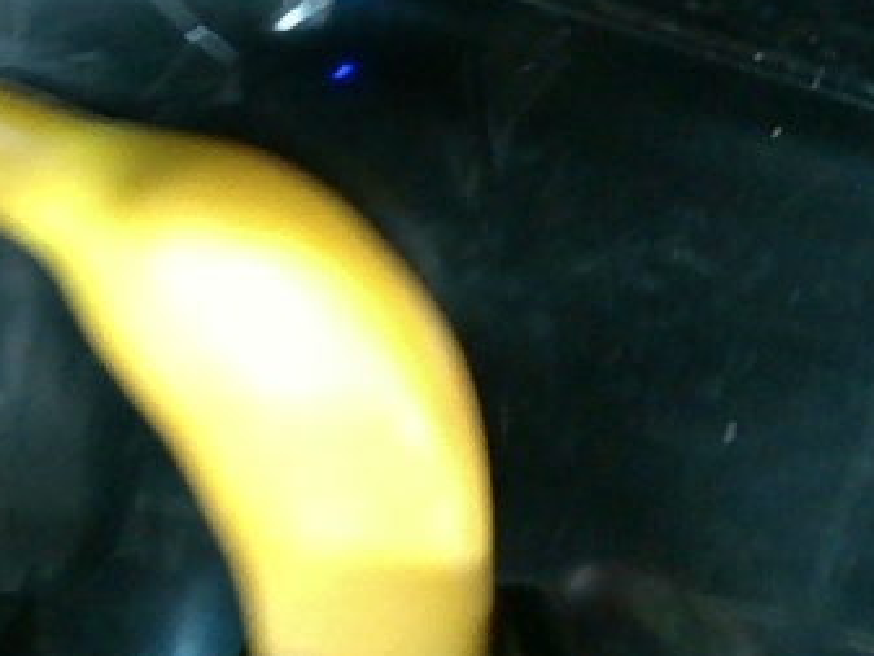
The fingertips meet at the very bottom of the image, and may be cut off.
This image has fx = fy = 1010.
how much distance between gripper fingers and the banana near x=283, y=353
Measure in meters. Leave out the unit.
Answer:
0.059
